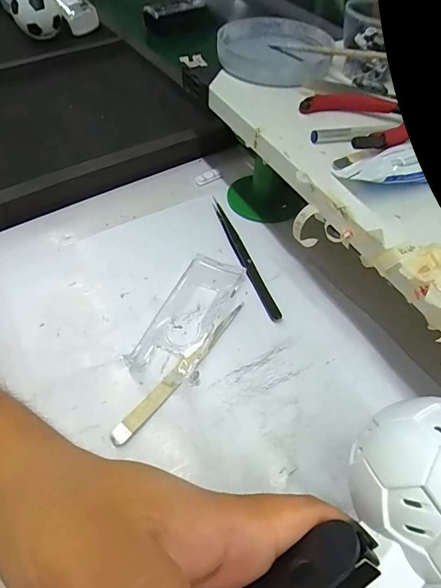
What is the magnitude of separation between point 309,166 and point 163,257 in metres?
0.132

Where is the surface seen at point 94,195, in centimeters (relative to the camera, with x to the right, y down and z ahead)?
(-11.9, -9.3, 36.7)

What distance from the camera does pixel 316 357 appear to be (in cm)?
26.5

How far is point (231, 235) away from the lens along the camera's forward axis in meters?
0.331

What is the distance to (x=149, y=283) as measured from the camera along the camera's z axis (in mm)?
304

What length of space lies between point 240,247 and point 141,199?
0.381ft

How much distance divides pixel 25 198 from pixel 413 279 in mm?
302

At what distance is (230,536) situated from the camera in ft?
0.407

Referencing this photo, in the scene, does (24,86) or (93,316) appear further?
(24,86)

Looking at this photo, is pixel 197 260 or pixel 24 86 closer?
pixel 197 260

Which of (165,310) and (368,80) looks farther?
(368,80)

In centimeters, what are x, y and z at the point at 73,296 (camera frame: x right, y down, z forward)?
(-11.2, 0.2, 29.8)

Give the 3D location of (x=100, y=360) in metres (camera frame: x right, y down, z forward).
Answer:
(-0.081, 0.045, 0.264)

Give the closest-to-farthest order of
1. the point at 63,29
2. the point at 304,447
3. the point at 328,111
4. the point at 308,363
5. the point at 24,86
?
the point at 304,447 < the point at 308,363 < the point at 328,111 < the point at 24,86 < the point at 63,29

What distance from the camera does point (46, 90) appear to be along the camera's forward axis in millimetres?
543

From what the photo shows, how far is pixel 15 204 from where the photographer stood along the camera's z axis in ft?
1.072

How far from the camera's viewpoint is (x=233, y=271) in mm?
306

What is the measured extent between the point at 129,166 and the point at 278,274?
17.8 centimetres

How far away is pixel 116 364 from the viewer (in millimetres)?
262

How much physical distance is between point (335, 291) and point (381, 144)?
0.108 m

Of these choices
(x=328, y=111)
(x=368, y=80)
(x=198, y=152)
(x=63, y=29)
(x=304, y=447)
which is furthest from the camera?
(x=63, y=29)

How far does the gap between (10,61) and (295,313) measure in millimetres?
490

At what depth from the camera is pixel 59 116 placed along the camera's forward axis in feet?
1.988
